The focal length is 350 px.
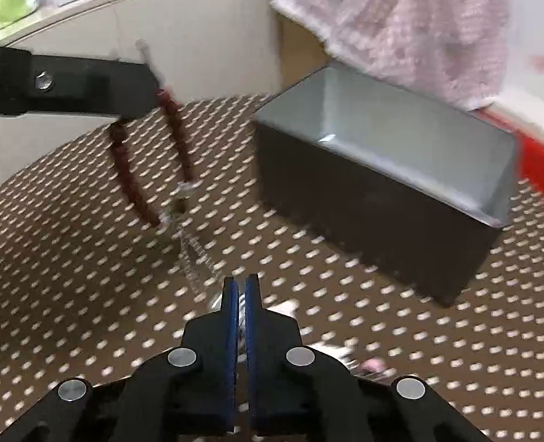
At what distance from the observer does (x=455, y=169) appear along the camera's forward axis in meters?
0.221

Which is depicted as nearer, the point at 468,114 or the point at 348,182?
the point at 348,182

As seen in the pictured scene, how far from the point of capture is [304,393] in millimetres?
72

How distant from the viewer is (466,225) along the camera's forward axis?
0.137 meters

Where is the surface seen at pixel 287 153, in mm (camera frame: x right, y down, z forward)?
(8, -36, 184)

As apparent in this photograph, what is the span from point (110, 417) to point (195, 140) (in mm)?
258

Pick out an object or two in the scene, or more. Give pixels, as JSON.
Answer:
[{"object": "dark red bead bracelet", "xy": [155, 164]}]

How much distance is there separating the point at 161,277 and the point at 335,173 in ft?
0.379

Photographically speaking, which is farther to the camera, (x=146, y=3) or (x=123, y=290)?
(x=146, y=3)

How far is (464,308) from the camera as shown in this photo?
180 mm

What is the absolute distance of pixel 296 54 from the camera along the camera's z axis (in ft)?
3.298

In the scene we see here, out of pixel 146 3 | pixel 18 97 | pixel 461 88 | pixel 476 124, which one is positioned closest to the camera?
pixel 18 97

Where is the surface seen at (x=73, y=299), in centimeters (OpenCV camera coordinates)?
(-12.1, 5.0, 18.5)

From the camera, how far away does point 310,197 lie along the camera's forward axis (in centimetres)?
19.6

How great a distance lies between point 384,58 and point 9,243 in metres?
0.752

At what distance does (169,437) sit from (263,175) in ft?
0.553

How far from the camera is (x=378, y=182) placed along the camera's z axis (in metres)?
0.157

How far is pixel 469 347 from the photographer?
0.528ft
